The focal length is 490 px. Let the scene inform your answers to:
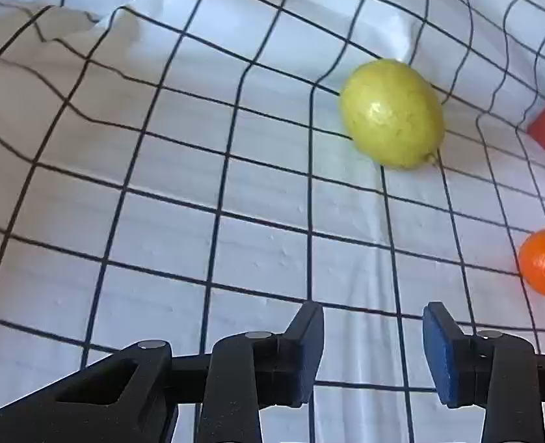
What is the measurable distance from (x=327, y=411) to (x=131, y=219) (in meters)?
0.121

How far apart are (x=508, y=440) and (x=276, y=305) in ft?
0.532

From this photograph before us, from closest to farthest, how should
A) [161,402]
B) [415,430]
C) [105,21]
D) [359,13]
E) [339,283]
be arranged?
[161,402] < [415,430] < [339,283] < [105,21] < [359,13]

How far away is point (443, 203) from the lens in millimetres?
292

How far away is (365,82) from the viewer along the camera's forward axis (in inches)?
10.36

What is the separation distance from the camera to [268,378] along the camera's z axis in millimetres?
104

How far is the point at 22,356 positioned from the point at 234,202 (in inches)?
4.99

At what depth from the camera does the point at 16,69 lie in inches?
8.26

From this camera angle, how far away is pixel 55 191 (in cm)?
21.3

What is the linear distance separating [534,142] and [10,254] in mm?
397

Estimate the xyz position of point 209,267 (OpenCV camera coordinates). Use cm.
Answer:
(-2.9, 2.0, 22.0)

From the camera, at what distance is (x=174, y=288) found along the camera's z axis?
0.209 metres

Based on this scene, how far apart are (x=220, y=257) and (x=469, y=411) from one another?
0.464ft

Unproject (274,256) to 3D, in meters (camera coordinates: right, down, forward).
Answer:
(0.001, 0.017, 0.233)

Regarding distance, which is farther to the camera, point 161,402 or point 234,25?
point 234,25

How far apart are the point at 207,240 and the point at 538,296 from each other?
0.669 feet

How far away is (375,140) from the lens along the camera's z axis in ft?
0.876

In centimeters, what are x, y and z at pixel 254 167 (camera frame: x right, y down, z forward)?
(-1.0, -2.9, 26.1)

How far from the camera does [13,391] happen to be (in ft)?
0.529

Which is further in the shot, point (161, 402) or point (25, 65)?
point (25, 65)

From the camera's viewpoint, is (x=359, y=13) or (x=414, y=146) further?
(x=359, y=13)

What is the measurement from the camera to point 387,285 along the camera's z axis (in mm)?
243

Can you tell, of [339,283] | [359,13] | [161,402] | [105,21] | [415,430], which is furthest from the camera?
[359,13]
